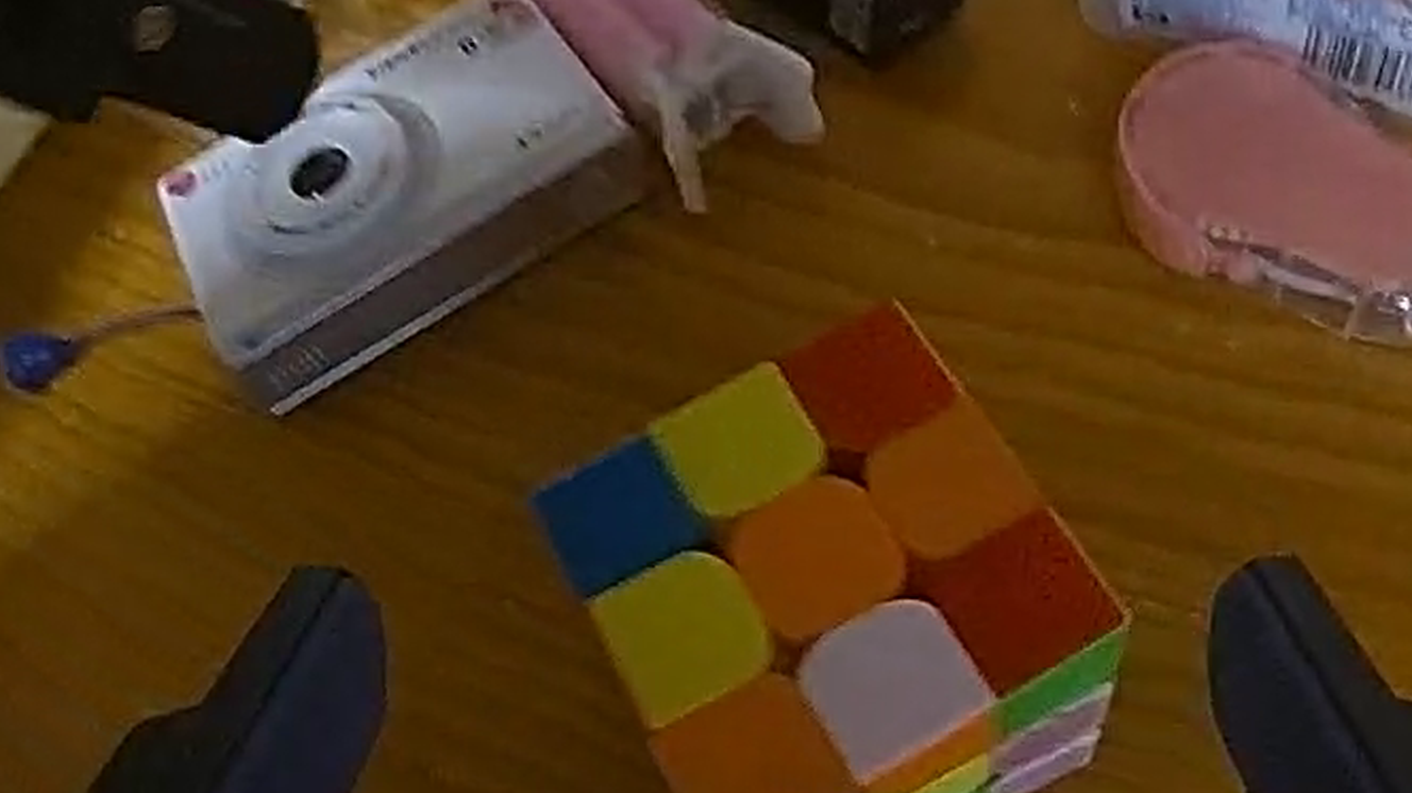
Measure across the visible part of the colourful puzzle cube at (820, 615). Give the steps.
Real size ≈ 5.3 cm
Opposite edges: (637, 706), (1045, 505)
Size in pixels = √((1045 - 637)² + (706 - 505)²) = 455 px
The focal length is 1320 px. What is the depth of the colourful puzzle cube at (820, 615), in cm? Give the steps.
Depth = focal length · real size / size in pixels = 1320 · 5.3 / 455 = 15.4 cm
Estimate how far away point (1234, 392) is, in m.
0.216
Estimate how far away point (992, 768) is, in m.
0.159
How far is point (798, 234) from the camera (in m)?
0.246
